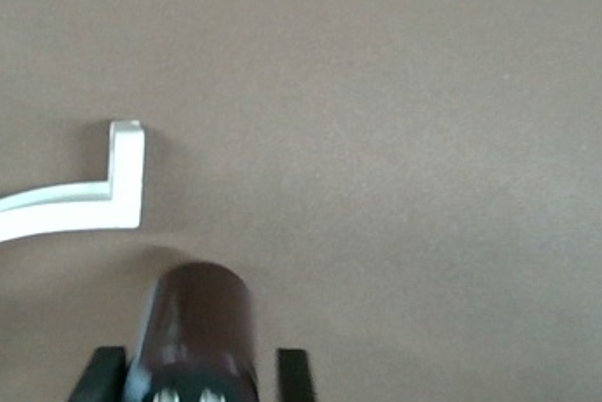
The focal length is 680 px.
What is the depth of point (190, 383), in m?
0.130
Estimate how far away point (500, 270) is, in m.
0.219
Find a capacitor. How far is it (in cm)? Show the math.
Position in the image: (192, 401)
Opposite edges: (131, 363), (253, 363)
Apparent span = 253 - 131 = 122 px
Real span ≈ 2.5 cm
Distance from the camera = focal length * real span / apparent span = 680 * 2.5 / 122 = 13.9 cm
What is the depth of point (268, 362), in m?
0.203
